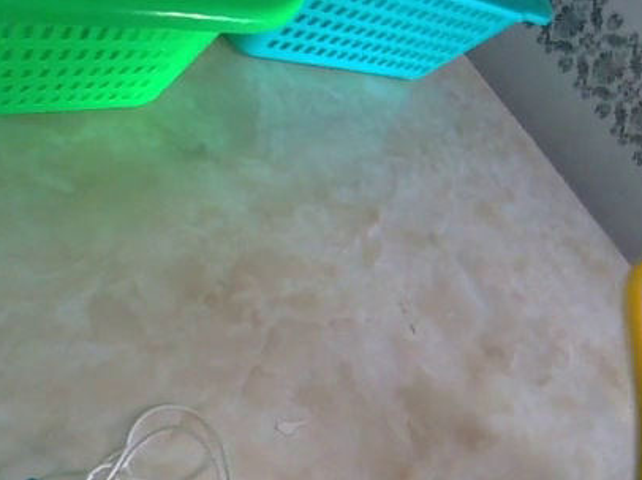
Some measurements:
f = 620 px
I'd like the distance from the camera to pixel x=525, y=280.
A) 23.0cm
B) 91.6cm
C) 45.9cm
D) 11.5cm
C) 45.9cm
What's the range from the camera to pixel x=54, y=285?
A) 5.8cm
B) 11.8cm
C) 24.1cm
C) 24.1cm
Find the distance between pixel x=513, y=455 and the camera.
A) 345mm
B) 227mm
A) 345mm
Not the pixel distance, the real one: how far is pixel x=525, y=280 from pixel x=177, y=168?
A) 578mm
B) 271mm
B) 271mm
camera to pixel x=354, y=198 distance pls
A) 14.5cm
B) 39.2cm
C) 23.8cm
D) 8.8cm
B) 39.2cm
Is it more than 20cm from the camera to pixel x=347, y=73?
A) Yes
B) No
A) Yes
